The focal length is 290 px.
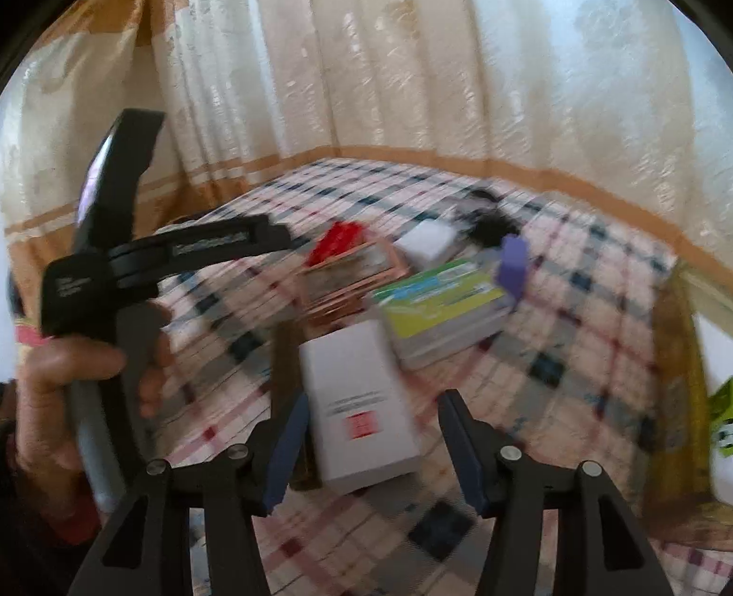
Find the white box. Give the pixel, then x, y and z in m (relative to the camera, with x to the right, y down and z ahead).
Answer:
(364,401), at (-0.001, 0.044, 0.120)

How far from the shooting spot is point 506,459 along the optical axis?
0.066 metres

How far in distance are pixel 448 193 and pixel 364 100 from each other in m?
0.245

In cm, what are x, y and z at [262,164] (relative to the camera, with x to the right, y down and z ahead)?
(-26.6, -34.8, 66.4)

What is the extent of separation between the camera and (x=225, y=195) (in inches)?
36.63

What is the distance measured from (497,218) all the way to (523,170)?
0.179m

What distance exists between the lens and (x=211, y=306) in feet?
0.765

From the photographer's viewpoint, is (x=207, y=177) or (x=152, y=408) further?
(x=207, y=177)

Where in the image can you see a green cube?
(728, 423)

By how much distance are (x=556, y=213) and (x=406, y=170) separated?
0.238 m

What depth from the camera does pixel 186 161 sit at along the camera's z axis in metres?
0.891

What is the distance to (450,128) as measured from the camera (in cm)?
35.6

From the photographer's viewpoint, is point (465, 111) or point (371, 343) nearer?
point (371, 343)

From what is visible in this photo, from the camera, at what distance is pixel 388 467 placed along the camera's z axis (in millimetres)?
100

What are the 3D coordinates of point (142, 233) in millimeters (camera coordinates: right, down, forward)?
(-827, -258, 830)

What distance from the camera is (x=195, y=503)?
2.09 inches

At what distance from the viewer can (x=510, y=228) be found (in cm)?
22.3

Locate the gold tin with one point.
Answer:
(678, 373)

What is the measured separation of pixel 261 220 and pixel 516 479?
14.2 cm

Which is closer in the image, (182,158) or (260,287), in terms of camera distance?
(260,287)
